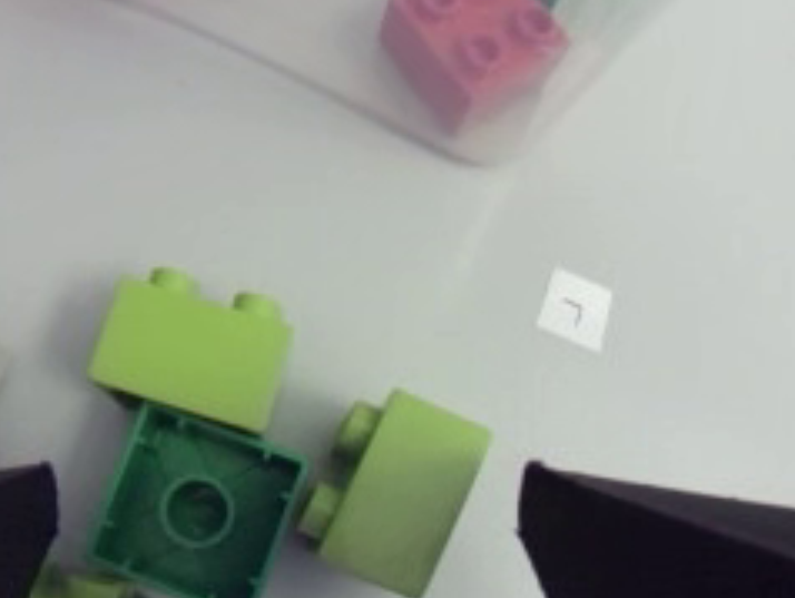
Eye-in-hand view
| est. length of the lime-green two-stud brick at pixel [195, 345] | 3.1 cm |
| estimated depth of the dark green square brick at pixel [188, 512] | 13.2 cm |
| the lime-green two-stud brick at pixel [195, 345] width estimate | 1.9 cm |
| range to the red four-stud brick at pixel [469, 35] | 12.7 cm |
| depth to the lime-green two-stud brick at pixel [195, 345] | 12.7 cm |
